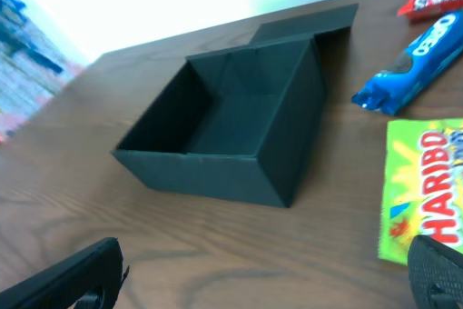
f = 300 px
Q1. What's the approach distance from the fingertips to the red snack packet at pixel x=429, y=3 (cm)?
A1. around 35.6 cm

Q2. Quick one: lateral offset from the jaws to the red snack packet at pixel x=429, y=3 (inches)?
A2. 8.6 in right

